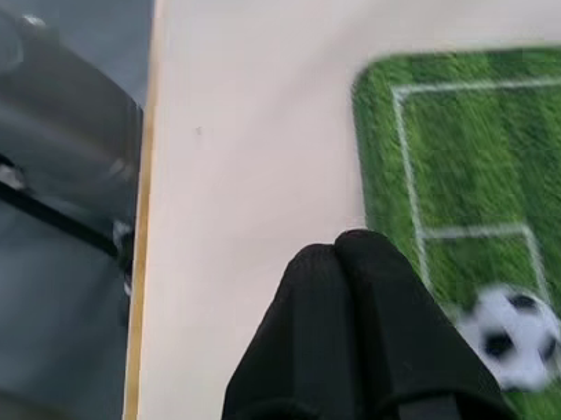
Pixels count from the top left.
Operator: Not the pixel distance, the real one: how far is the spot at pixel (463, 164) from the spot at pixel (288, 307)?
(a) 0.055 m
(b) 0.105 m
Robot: (b)
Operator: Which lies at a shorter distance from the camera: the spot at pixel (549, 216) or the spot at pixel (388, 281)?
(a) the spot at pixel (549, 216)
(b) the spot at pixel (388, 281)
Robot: (b)
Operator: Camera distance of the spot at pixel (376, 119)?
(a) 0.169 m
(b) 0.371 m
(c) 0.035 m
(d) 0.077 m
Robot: (a)
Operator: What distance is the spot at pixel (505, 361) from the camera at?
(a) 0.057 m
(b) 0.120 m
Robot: (b)
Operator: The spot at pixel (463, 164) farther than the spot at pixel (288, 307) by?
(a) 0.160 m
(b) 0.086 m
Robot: (b)
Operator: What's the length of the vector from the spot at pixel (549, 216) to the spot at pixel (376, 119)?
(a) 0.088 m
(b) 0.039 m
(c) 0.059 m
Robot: (c)
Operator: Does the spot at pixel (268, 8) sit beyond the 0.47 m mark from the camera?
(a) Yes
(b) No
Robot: (b)
